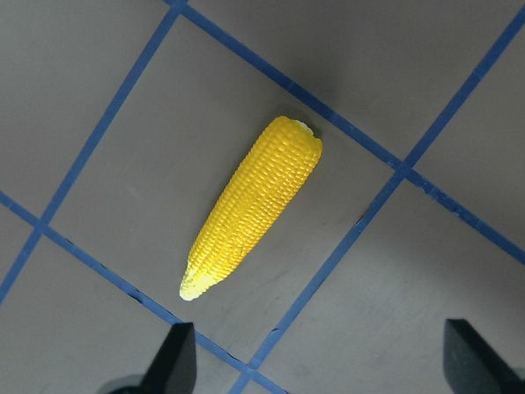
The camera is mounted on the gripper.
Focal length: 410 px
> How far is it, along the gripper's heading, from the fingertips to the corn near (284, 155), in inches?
Approximately 6 inches.
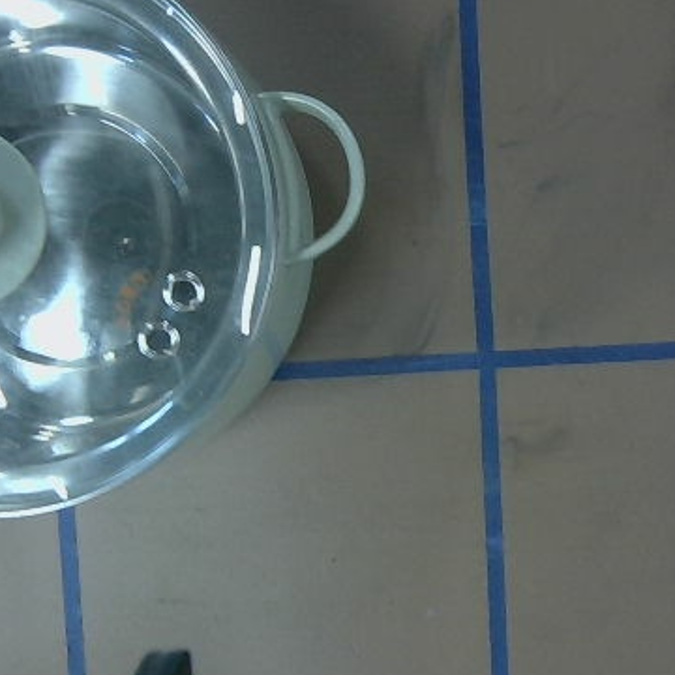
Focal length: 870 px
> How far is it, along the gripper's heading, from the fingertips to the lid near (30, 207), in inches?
Approximately 7 inches.
